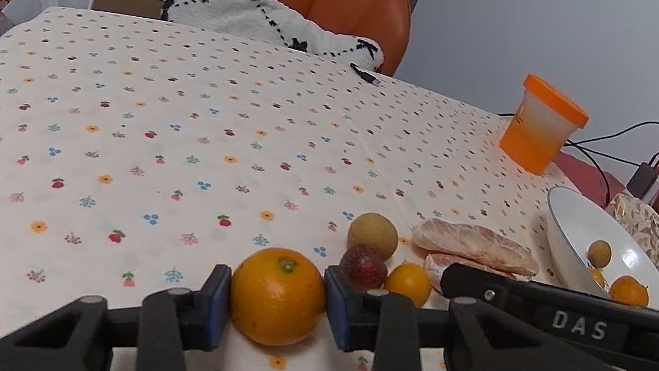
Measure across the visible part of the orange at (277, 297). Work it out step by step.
Real size ~ 3.6 cm
Endpoints: (277, 247), (277, 346)
Size in the image = 346 - 247 = 99 px
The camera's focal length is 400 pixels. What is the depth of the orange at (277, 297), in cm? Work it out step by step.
Depth = focal length * real size / size in the image = 400 * 3.6 / 99 = 14.5 cm
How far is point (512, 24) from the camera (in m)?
1.11
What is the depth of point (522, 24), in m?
1.07
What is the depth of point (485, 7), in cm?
122.6
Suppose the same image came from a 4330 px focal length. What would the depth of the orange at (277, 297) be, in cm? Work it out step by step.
Depth = focal length * real size / size in the image = 4330 * 3.6 / 99 = 157.5 cm
